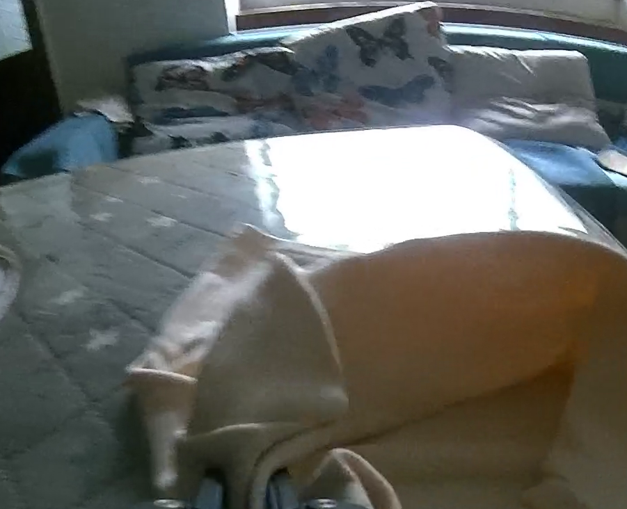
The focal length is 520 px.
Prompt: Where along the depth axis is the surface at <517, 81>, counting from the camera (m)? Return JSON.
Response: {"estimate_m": 1.77}

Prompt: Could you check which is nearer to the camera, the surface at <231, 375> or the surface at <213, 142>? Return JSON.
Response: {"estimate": "surface at <231, 375>"}

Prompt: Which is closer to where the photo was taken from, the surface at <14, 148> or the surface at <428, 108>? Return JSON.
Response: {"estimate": "surface at <428, 108>"}

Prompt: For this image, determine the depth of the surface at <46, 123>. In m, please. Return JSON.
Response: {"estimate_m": 2.19}

